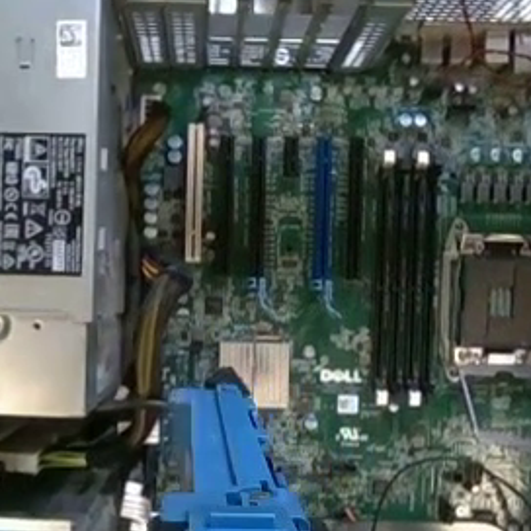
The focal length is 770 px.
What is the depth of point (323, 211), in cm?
48.7
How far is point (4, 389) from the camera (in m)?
0.35
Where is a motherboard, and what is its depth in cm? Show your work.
Location: (407, 241)
Opposite edges: (392, 55), (410, 518)
Size in pixels = √((410 − 392)² + (518 − 55)²) = 463 px
Actual size ≈ 29.8 cm
Depth = focal length × actual size / size in pixels = 770 × 29.8 / 463 = 49.6 cm
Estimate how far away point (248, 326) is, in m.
0.50
